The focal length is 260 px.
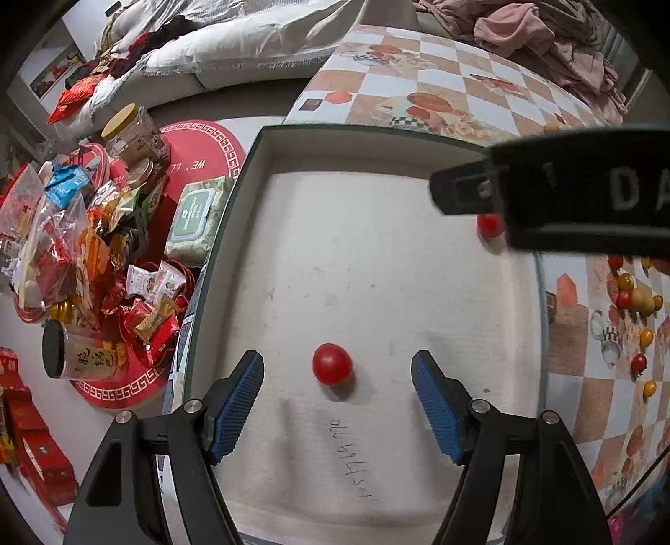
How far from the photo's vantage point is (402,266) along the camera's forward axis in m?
0.17

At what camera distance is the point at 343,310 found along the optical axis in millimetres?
161

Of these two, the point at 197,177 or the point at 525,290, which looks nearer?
the point at 525,290

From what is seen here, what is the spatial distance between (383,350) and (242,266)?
111mm

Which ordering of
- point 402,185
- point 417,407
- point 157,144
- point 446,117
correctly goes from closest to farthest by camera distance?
point 417,407
point 402,185
point 446,117
point 157,144

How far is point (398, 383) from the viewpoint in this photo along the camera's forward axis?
146 mm

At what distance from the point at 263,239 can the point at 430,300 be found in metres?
0.12

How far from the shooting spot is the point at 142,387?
0.34 metres

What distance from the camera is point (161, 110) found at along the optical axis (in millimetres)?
1125

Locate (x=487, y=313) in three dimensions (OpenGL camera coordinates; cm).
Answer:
(10.3, -1.9, -15.6)

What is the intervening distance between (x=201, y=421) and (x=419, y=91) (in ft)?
1.16

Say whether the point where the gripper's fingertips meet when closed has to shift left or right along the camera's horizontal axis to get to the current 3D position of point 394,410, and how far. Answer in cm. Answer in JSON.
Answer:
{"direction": "right", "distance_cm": 3.4}

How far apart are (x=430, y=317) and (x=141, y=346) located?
1.377 feet

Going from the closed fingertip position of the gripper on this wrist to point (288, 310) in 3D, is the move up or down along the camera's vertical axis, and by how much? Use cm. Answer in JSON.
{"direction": "up", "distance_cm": 1.9}

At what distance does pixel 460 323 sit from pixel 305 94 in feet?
0.94

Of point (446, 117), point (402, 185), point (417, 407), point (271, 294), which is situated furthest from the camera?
point (446, 117)

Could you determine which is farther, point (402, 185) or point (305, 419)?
point (402, 185)

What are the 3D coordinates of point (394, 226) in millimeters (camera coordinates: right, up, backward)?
(41, 42, -178)

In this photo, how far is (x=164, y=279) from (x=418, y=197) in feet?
1.20

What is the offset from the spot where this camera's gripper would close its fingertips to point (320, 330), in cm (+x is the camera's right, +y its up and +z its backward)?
(-1.0, 0.8, -2.7)

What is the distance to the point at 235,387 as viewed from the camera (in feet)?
0.28

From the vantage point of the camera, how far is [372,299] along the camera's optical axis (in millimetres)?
162

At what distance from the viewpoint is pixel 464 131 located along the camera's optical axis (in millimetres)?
210

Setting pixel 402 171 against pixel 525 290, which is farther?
pixel 402 171

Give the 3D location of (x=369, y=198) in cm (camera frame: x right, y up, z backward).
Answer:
(2.4, 6.6, -18.6)

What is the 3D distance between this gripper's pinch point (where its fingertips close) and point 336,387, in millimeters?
30

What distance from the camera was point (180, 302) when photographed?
33.5 centimetres
